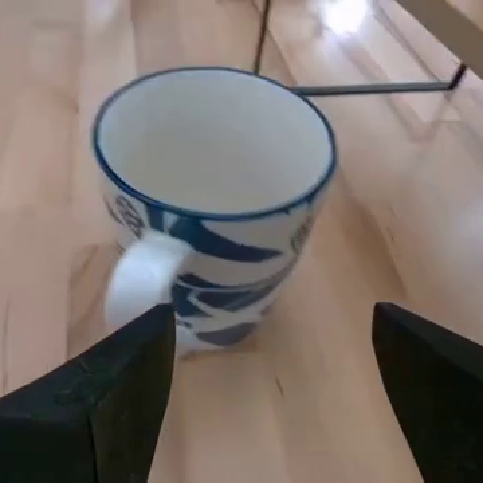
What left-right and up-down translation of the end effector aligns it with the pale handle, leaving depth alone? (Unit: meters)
0.035 to the left and 0.006 up

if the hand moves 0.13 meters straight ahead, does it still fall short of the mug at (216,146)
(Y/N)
N

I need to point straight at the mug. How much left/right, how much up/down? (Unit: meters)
0.020 to the left and 0.029 up

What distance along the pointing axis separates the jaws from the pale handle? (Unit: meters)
0.024

